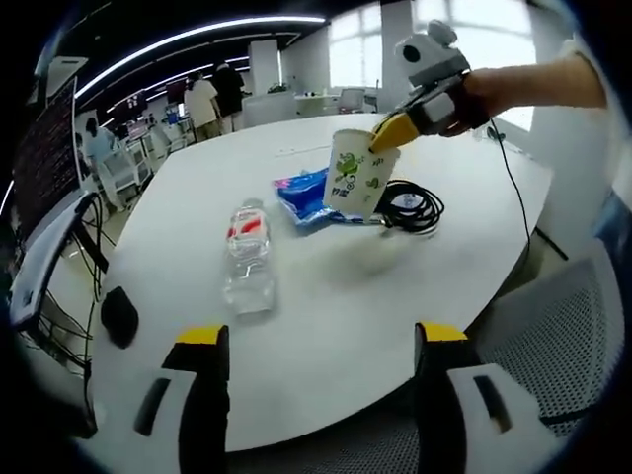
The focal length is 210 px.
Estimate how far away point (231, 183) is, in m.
0.442
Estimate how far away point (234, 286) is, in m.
0.193
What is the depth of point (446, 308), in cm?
19.0
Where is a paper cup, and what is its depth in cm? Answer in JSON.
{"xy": [358, 175], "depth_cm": 18.8}
